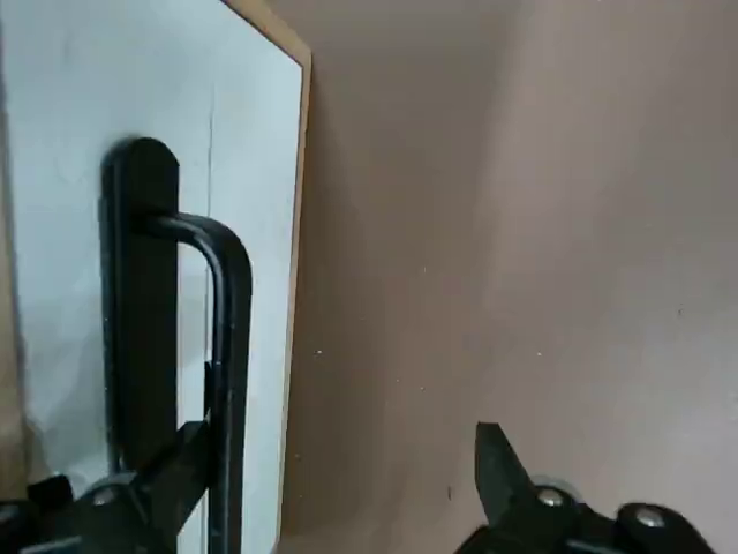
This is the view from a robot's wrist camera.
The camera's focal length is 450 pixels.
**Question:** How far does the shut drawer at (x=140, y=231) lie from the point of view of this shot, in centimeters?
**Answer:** It's 12.9 cm away.

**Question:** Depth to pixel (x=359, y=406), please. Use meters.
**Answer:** Around 0.295 m.

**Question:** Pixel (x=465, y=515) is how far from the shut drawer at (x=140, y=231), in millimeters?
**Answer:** Roughly 269 mm.

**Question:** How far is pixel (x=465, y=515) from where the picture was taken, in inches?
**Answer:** Close to 11.6 in.

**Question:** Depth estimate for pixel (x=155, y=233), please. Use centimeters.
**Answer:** Looks like 12.8 cm.

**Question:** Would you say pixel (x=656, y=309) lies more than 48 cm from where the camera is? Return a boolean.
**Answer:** false

